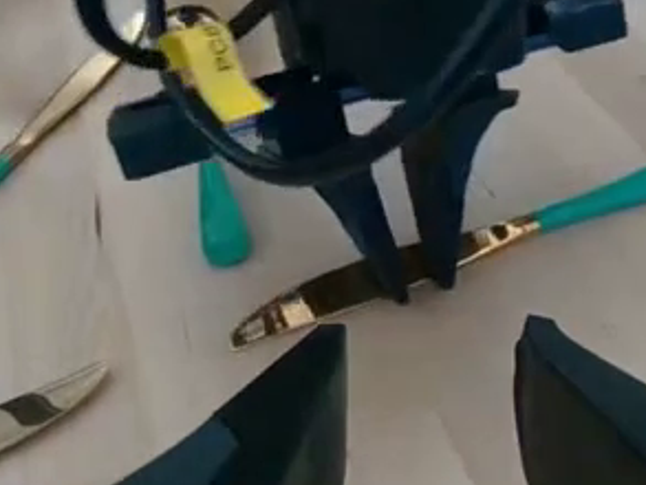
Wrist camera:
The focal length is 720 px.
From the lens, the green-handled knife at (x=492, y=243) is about 28.8 centimeters away.
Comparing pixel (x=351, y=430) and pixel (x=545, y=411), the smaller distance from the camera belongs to pixel (x=545, y=411).
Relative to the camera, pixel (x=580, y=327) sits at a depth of 26.1 centimeters.
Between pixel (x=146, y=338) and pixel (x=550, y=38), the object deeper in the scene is pixel (x=146, y=338).
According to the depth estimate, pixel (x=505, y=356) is 25.8 centimeters from the camera.
